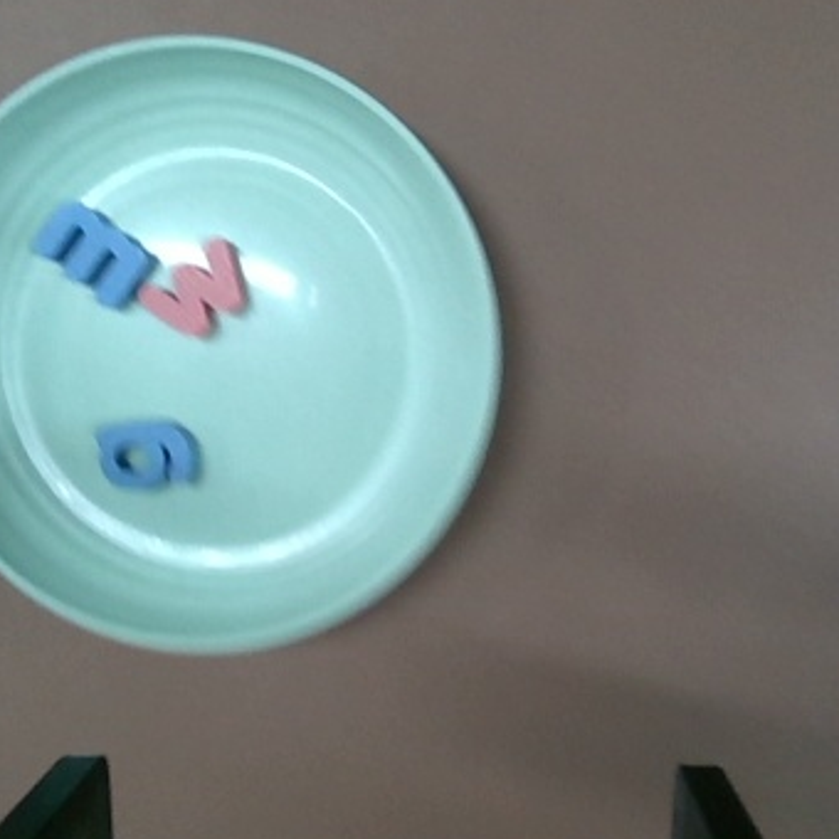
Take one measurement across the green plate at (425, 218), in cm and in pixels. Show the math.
Physical size: about 20.0 cm
Edges: (198, 38), (198, 652)
Size in pixels = 652 - 38 = 614 px
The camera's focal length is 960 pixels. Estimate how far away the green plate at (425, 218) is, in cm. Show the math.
Depth = focal length * physical size / size in pixels = 960 * 20.0 / 614 = 31.3 cm
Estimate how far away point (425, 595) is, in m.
0.344
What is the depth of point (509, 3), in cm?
32.2
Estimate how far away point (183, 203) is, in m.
0.327
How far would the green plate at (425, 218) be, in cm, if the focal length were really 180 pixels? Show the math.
Depth = focal length * physical size / size in pixels = 180 * 20.0 / 614 = 5.9 cm
